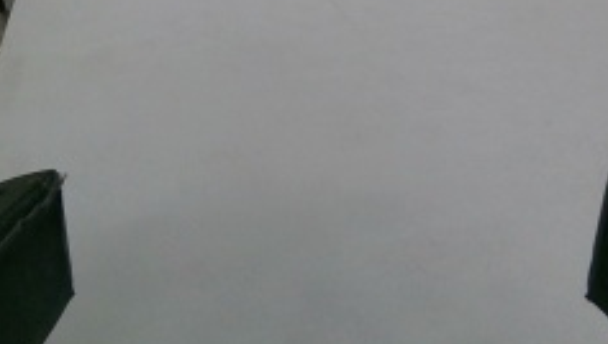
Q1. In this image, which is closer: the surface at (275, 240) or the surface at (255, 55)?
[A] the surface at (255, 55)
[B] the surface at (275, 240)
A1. [B] the surface at (275, 240)

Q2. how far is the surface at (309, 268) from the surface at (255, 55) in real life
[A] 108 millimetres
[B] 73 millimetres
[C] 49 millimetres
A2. [A] 108 millimetres

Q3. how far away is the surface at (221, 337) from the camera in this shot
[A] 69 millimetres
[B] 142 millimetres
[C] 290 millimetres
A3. [B] 142 millimetres

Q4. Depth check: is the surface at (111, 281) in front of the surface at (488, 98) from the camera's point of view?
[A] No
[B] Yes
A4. [B] Yes

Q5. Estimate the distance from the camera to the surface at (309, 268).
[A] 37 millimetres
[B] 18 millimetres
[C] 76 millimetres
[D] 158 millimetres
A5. [D] 158 millimetres

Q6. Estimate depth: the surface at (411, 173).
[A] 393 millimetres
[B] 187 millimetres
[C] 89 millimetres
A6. [B] 187 millimetres

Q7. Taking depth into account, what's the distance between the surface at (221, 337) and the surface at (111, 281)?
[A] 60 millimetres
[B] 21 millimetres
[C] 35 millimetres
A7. [C] 35 millimetres

